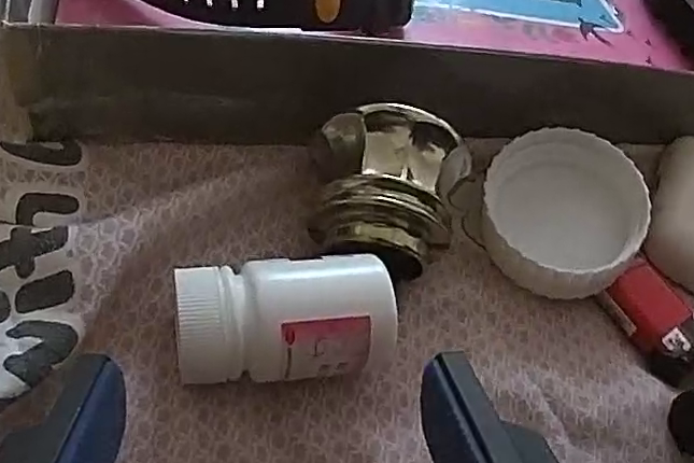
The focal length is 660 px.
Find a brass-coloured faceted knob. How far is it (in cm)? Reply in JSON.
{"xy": [387, 188], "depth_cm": 15.7}
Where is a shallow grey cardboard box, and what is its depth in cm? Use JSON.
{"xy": [393, 86], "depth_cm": 17.6}
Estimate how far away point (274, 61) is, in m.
0.164
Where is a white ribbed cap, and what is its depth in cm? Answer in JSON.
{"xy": [567, 215], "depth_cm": 17.5}
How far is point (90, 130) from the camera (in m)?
0.177
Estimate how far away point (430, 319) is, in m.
0.165
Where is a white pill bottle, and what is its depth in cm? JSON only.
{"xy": [285, 318], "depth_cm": 13.3}
